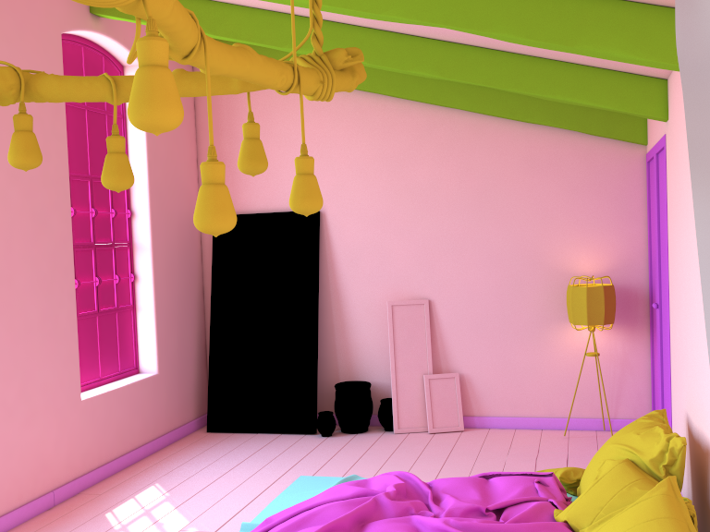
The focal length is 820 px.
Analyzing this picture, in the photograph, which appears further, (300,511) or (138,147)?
(138,147)

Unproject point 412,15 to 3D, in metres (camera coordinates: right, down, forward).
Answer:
(0.30, -1.31, 4.29)

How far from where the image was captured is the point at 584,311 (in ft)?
23.6

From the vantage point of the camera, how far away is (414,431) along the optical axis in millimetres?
7912

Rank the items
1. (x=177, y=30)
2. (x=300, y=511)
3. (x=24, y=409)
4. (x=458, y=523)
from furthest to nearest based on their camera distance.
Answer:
(x=24, y=409) → (x=300, y=511) → (x=458, y=523) → (x=177, y=30)

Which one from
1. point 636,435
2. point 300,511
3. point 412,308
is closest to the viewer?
point 636,435

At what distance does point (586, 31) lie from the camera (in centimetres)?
407

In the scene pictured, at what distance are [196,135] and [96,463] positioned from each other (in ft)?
11.8

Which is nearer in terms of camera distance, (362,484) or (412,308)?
(362,484)

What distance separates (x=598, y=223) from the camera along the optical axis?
7.63m

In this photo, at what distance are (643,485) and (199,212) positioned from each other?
311 centimetres

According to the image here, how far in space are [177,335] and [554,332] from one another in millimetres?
3666

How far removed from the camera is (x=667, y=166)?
580cm

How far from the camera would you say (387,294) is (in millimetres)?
8192

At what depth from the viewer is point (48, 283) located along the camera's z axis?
20.3ft

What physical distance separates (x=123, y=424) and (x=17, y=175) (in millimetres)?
2398

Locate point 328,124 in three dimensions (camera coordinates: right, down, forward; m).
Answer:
(-0.26, -1.43, 8.27)

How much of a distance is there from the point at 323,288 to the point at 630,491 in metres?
4.69

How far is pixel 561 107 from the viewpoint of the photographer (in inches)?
297

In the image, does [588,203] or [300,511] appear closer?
[300,511]

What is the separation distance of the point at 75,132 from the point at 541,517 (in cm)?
490

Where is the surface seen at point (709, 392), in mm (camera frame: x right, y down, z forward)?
(1820, 652, 4167)

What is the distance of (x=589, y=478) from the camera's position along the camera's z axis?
183 inches
